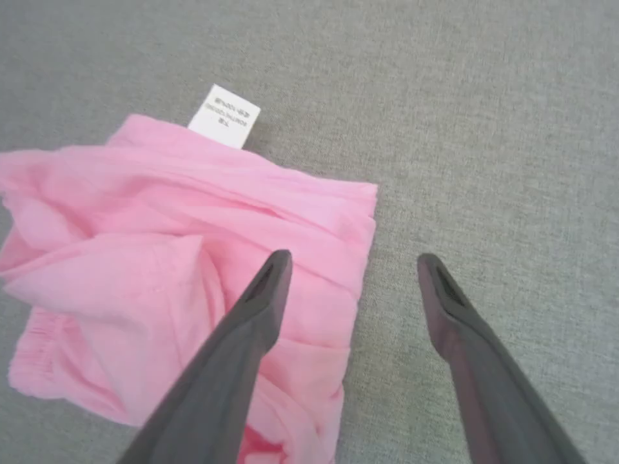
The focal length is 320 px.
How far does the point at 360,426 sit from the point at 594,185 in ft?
0.52

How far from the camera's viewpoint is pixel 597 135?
14.4 cm

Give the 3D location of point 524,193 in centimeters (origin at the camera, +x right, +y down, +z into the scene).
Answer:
(10.4, -1.9, 14.4)

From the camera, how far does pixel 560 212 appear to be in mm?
138

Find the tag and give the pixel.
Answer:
(225, 115)

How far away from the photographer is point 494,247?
141mm

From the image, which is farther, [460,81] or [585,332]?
[460,81]

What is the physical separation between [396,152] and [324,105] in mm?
50

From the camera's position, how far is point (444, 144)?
0.16 metres

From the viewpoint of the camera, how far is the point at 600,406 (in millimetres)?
117

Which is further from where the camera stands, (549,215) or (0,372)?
(0,372)

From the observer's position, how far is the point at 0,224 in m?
0.21

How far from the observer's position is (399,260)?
0.486 feet

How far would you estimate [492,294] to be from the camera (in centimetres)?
13.6

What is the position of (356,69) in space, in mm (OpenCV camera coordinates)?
(27, -94, 182)

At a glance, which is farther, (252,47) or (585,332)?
(252,47)

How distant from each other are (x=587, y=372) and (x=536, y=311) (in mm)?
32

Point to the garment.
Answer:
[174,257]

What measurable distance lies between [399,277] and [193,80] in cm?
17.1
